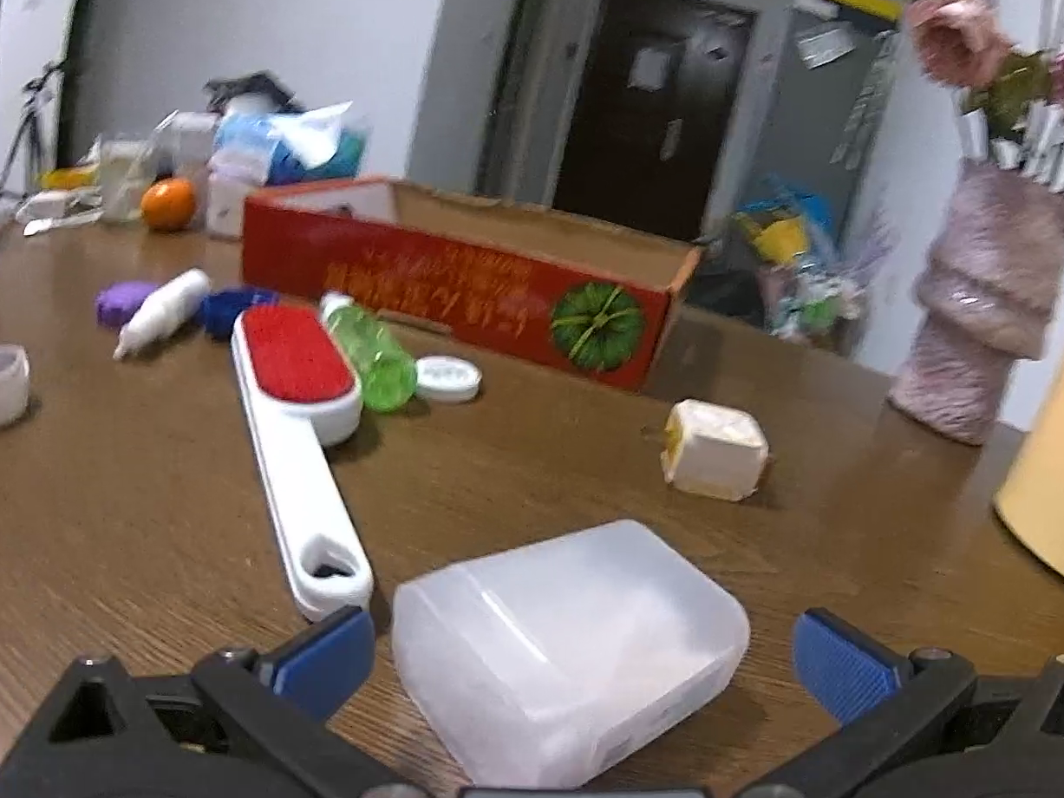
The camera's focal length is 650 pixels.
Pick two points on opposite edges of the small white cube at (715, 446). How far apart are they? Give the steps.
Physical size ≈ 5.0 cm
Edges: (704, 497), (725, 405)
Size in the image = √((725 - 704)² + (497 - 405)²) = 94 px
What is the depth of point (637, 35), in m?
4.040
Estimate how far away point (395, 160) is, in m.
2.656
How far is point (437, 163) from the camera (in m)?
2.948
